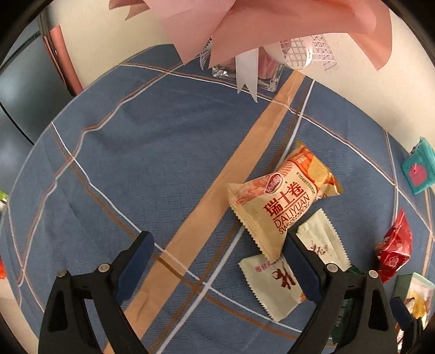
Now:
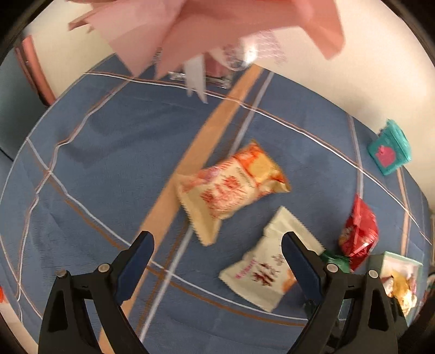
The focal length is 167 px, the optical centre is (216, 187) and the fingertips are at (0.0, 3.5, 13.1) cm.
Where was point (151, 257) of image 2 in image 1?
[186, 266]
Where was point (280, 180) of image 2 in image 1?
[332, 183]
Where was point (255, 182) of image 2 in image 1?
[316, 187]
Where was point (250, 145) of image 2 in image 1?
[302, 148]
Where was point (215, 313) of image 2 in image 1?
[249, 331]
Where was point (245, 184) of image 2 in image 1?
[307, 190]
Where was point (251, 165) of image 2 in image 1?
[308, 169]
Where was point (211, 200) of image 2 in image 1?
[278, 210]
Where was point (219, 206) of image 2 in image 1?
[287, 217]
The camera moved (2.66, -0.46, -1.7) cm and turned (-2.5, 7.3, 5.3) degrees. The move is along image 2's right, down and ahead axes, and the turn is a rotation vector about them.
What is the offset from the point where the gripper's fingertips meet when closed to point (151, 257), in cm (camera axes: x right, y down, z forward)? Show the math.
Match in image 1: (186, 266)
Lens distortion: too large to triangulate
Depth ≈ 13.7 cm
Right of the camera ≈ -6.0 cm
Down from the camera ≈ 6.5 cm
From the fingertips = (right, down, depth) - fingertips = (-6.0, 6.5, 13.7) - (0.0, 3.5, 13.1) = (-6.0, 3.0, 0.6) cm
Between the fingers? no
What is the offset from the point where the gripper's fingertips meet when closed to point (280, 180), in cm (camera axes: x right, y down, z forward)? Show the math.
Match in image 1: (332, 183)
Lens distortion: too large to triangulate
Depth ≈ 15.0 cm
Right of the camera ≈ 6.0 cm
Down from the camera ≈ -0.6 cm
From the fingertips = (right, down, depth) - fingertips = (6.0, -0.6, 15.0) - (0.0, 3.5, 13.1) = (6.0, -4.1, 1.9) cm
Between the fingers? no
